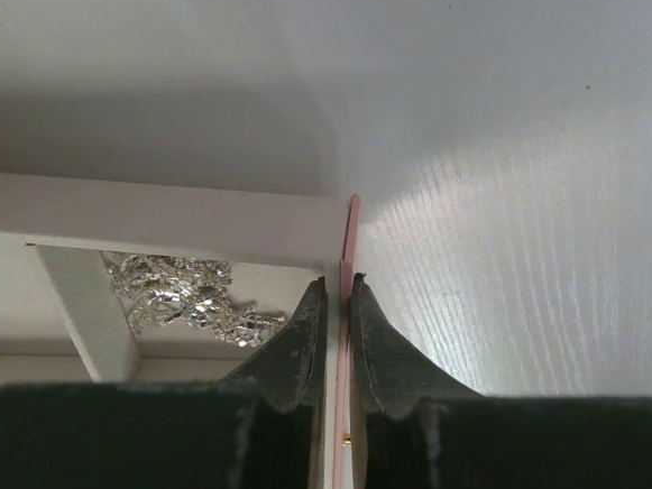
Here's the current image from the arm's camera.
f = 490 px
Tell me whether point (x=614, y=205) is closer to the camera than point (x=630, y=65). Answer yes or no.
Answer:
no
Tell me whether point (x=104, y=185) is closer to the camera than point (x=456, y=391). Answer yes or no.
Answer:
no
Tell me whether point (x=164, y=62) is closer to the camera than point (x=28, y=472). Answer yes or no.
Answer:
no
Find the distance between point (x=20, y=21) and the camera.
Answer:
13.9 cm
